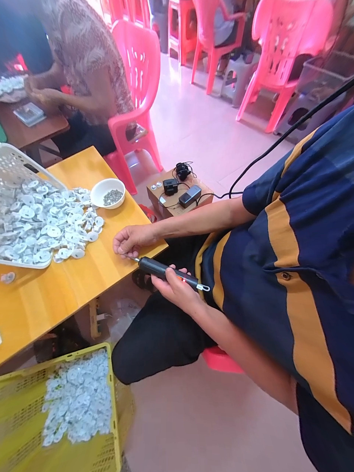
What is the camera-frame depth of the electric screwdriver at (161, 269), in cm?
39.3
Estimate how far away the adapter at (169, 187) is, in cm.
84.7
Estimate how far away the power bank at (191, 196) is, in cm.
81.9
